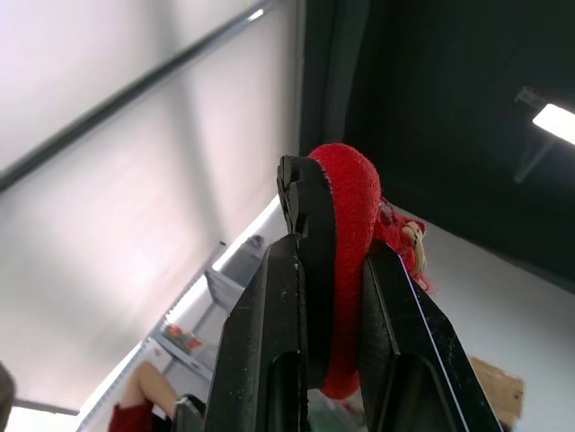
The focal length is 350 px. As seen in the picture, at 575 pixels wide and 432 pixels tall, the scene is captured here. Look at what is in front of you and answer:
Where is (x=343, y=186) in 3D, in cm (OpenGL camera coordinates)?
(1.3, 0.7, -8.5)

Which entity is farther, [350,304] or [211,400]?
[350,304]

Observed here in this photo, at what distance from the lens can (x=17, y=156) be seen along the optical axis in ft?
2.954

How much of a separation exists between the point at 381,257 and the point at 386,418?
0.104 feet

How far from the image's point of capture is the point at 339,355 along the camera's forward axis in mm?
81

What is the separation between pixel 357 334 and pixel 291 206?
0.035 m

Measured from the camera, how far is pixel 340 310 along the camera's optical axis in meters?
0.079

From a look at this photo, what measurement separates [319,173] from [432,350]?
48mm

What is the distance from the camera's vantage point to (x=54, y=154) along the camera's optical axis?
95.9 cm

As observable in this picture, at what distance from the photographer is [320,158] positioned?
9.6cm

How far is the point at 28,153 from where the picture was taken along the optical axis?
917mm

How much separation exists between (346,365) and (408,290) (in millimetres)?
25

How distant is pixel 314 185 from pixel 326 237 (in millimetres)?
15

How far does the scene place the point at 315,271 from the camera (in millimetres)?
78

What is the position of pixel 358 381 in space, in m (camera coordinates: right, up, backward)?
(0.016, -0.039, -0.083)

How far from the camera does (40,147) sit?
0.933 meters

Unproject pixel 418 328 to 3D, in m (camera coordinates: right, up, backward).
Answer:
(0.023, -0.020, -0.064)

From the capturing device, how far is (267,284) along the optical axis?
70 mm
